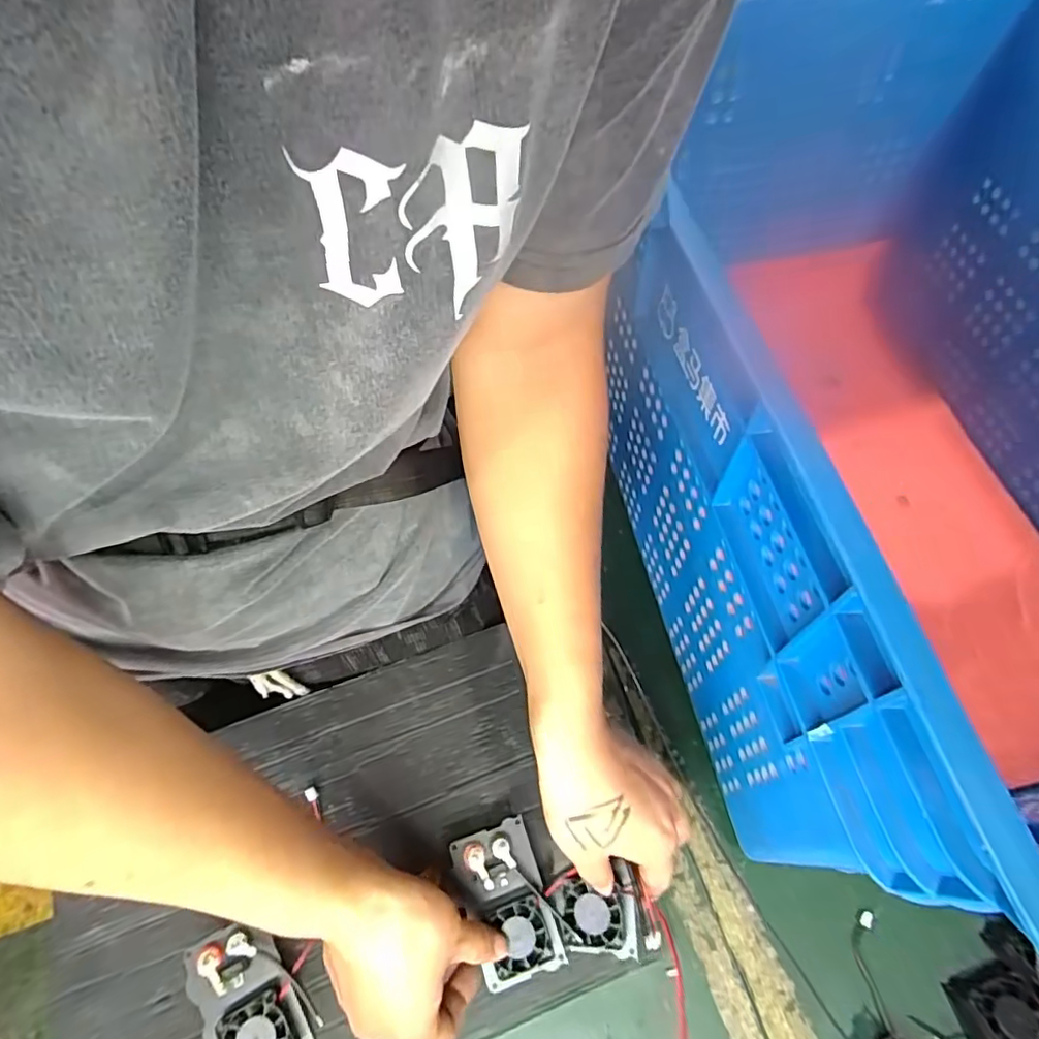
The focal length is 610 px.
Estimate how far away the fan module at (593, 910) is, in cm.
40.7
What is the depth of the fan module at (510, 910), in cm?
41.6
